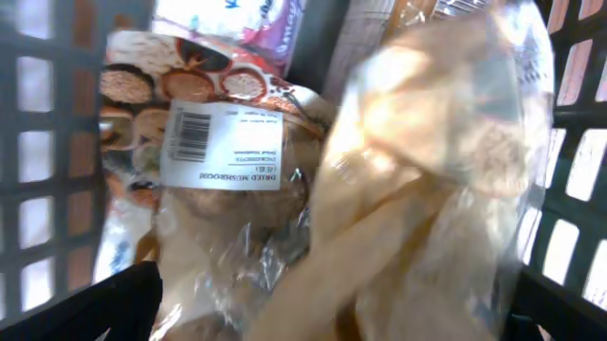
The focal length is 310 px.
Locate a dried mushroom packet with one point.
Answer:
(223, 142)

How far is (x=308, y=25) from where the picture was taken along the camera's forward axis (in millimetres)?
186

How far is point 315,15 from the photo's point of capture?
185mm

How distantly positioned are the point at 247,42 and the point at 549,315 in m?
0.176

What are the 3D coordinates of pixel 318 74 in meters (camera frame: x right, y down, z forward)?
(0.008, -0.060, 0.191)

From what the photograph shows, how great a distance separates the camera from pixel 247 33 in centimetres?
17.6

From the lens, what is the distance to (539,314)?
71mm

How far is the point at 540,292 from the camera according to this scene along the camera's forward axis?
2.81 inches

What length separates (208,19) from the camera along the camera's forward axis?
173mm

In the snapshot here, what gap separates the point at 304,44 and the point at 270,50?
2.2 cm

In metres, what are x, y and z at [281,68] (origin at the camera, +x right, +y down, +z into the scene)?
(-0.015, -0.063, 0.188)

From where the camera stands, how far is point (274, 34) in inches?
7.04

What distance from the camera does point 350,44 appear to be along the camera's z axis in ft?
0.573
